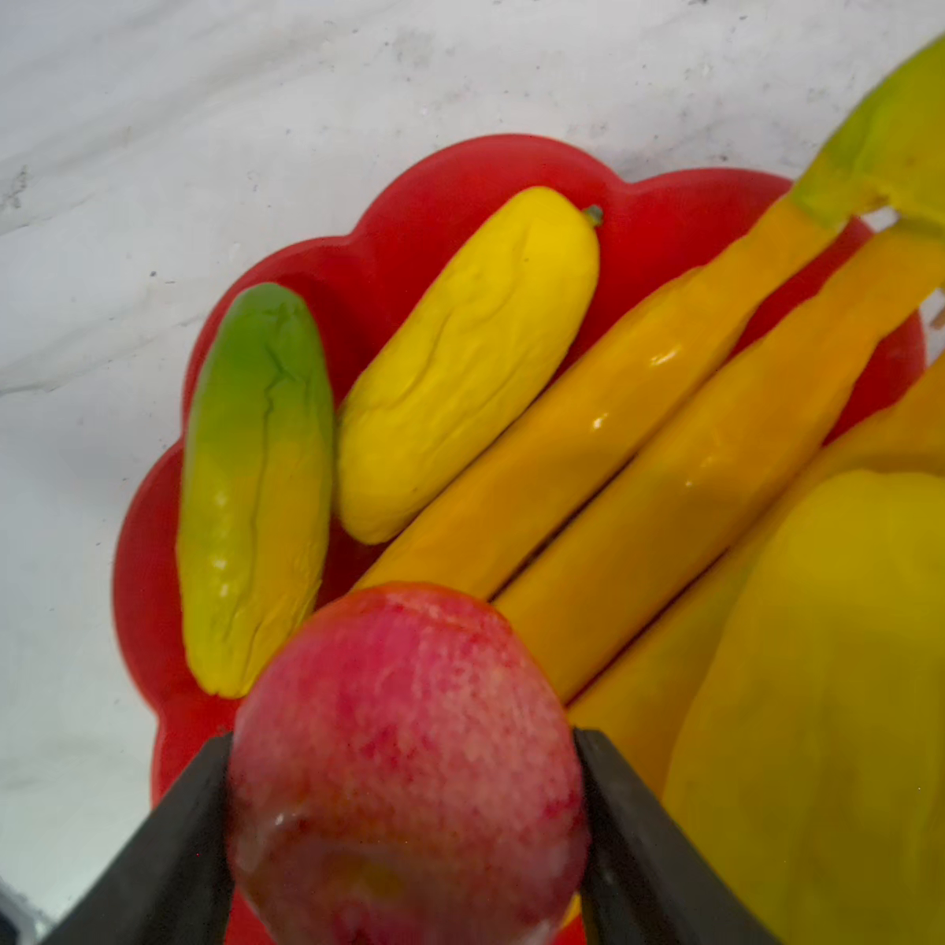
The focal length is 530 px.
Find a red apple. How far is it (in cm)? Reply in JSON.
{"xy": [407, 831], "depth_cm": 6.9}
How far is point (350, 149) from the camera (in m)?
0.24
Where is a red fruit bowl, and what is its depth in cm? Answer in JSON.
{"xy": [360, 277], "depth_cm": 18.6}
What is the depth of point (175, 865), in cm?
6.3
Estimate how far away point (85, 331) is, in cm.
27.5
